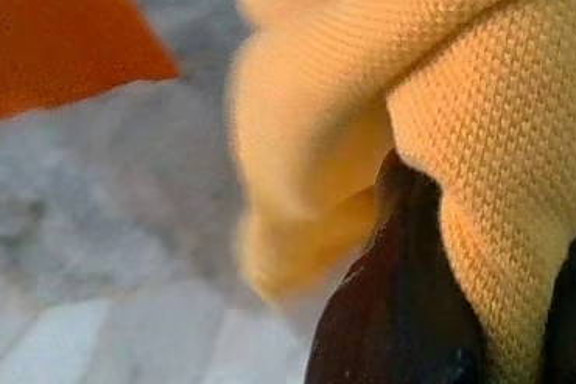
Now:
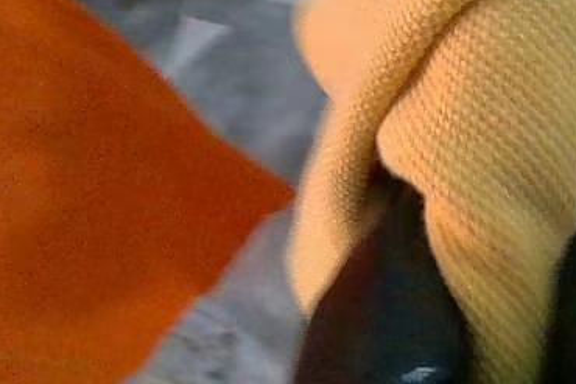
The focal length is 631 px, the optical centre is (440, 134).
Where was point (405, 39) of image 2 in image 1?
moved
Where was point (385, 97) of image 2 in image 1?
moved
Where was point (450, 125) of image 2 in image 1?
moved
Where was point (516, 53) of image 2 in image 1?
moved
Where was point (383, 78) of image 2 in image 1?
moved
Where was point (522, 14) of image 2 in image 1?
moved
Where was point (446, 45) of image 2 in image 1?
moved
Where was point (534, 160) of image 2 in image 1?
moved
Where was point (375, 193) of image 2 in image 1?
on the gripper
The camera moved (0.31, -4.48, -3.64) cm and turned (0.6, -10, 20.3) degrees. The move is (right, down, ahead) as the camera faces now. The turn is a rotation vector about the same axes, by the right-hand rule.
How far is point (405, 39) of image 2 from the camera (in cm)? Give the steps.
Match in image 1: it moved, so can't triangulate
Depth by eye ≈ 7.1 cm
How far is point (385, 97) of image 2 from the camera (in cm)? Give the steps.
Match in image 1: it moved, so can't triangulate
Depth by eye ≈ 7.3 cm
